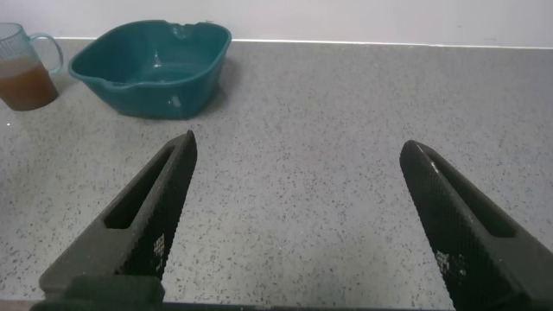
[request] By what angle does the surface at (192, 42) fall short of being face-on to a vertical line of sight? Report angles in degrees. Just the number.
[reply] 73
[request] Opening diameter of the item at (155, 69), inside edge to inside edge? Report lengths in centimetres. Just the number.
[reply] 21.3
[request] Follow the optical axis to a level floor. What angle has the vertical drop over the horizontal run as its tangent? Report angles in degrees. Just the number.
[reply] 45
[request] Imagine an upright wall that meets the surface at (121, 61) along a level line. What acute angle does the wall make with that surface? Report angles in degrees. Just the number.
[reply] 15
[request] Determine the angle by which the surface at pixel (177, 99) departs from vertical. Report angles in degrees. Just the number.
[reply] 20
